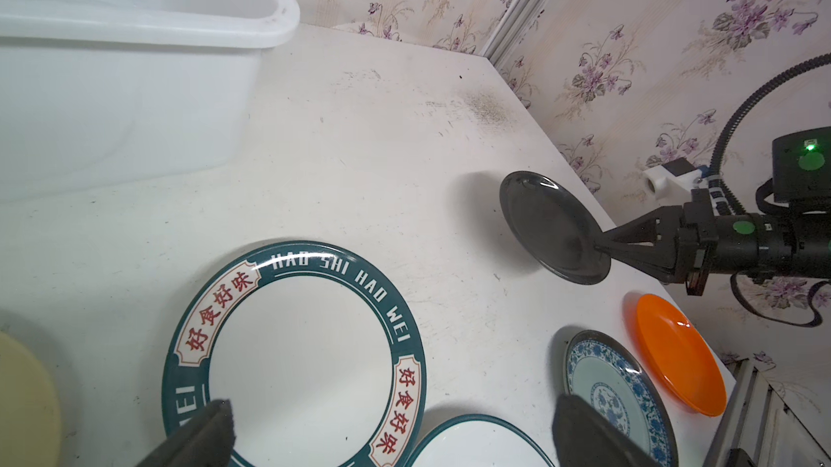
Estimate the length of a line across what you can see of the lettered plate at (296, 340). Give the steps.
True size ≈ 17.5 cm
Opposite edges: (162, 383), (425, 383)
Size in pixels = 425 - 162 = 263 px
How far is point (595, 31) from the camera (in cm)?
64.4
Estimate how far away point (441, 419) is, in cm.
27.1
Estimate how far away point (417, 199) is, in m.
0.397
